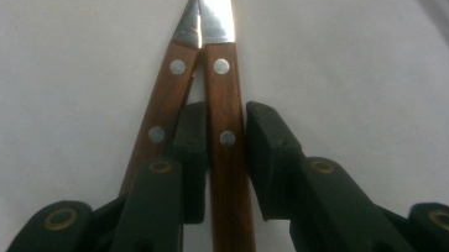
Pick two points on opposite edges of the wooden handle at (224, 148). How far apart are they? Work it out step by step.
Physical size ≈ 1.1 cm
Endpoints: (211, 150), (243, 147)
Apparent size = √((243 − 211)² + (150 − 147)²) = 32 px
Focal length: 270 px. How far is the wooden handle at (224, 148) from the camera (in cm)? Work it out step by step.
Depth = focal length × physical size ÷ apparent size = 270 × 1.1 ÷ 32 = 9.3 cm
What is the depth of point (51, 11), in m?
0.11
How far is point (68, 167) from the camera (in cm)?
11.0
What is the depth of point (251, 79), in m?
0.11
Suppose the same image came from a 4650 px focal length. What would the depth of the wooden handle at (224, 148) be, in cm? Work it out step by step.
Depth = focal length × physical size ÷ apparent size = 4650 × 1.1 ÷ 32 = 159.8 cm
